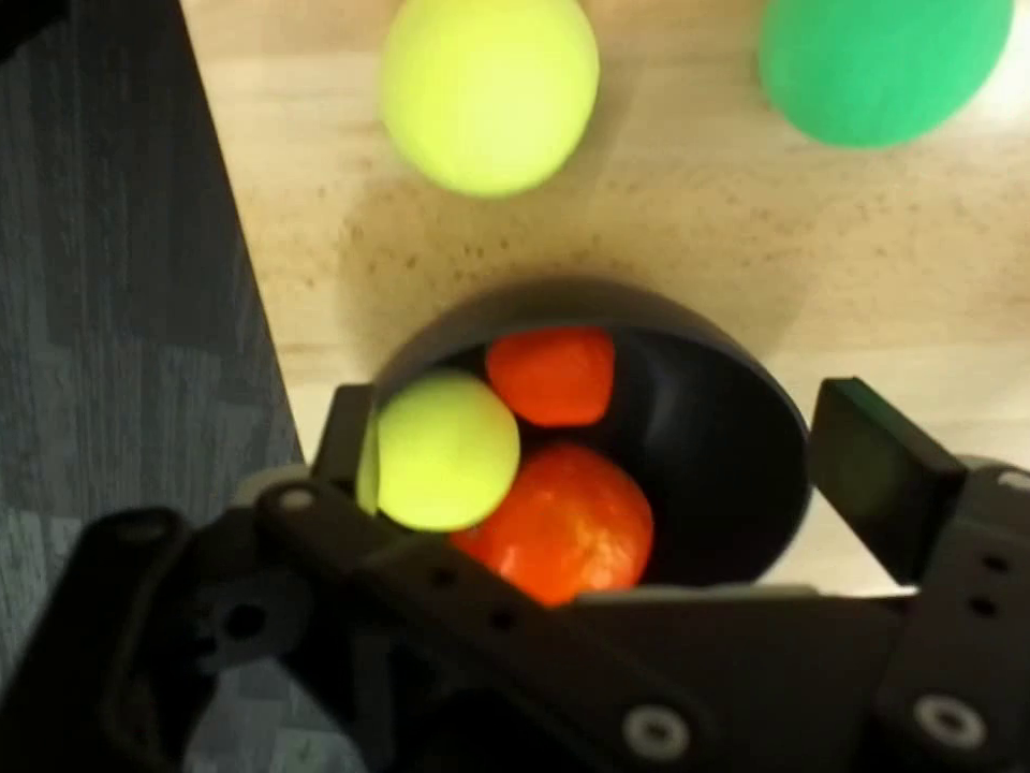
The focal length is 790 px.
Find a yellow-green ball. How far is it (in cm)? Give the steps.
Pixel: (491, 60)
Edge pixels: (381, 98), (593, 98)
Apparent span = 593 − 381 = 212 px
True span ≈ 5.5 cm
Distance = focal length × true span / apparent span = 790 × 5.5 / 212 = 20.5 cm
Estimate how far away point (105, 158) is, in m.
1.14
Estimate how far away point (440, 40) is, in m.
0.19
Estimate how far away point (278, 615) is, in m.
0.11
